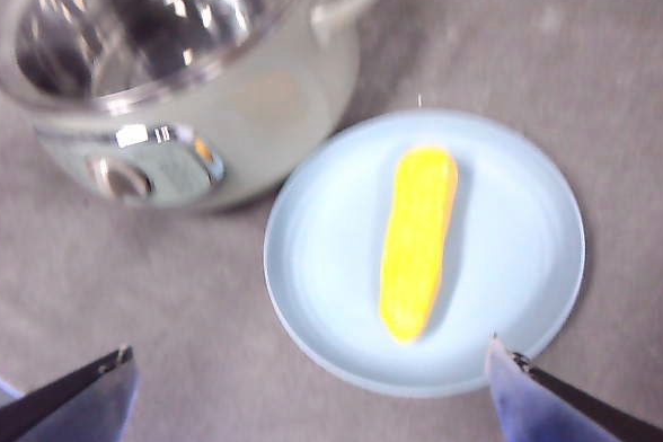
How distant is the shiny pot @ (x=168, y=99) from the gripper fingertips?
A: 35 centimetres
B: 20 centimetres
B
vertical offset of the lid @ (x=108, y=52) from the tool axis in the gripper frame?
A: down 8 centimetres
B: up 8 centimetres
B
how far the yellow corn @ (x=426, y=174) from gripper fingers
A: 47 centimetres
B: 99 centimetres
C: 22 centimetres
C
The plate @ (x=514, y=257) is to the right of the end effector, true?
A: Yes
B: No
A
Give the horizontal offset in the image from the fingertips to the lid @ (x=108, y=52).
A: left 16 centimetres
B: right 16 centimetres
A
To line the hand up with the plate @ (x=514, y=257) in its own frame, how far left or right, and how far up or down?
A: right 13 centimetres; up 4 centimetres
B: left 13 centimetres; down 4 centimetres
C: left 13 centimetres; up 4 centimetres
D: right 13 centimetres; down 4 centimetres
D
